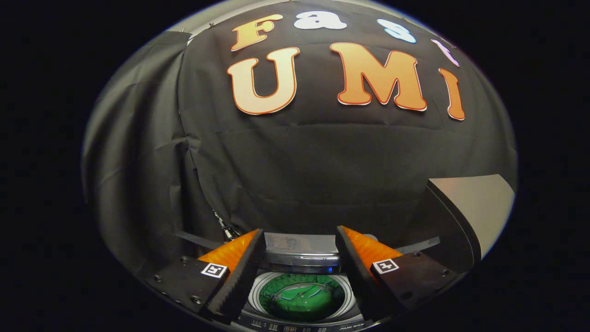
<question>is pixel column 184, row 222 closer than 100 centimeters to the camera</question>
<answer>yes</answer>
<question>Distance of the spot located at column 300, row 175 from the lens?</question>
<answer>Estimated at 62.1 centimeters.</answer>
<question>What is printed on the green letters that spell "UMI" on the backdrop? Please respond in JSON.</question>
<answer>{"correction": "The letters that spell \"UMI\" are orange, not green.", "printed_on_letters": null}</answer>
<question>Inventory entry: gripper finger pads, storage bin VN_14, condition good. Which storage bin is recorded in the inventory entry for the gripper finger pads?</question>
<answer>Storage bin VN_14</answer>
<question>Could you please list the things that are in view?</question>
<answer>In view are a dark backdrop with decorative letters, two gripper fingers with square markers, a device with a round green area, and a pale panel at the right.</answer>
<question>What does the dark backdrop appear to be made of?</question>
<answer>Fabric</answer>
